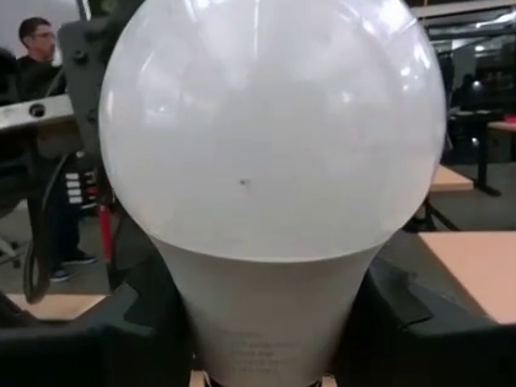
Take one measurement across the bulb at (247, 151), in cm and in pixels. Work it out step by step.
Real span ≈ 5.1 cm
Edge pixels: (107, 72), (391, 233)
Span in pixels = sqrt((391 - 107)^2 + (233 - 72)^2) = 326 px
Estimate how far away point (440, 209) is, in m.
3.346
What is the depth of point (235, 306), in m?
0.067
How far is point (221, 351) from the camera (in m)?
0.076
